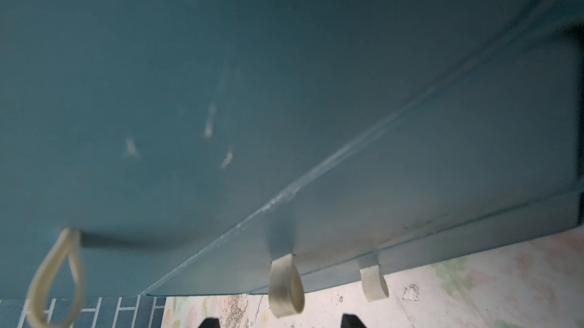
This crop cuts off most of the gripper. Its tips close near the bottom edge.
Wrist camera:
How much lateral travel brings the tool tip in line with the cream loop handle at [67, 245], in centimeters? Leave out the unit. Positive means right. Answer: -4.9
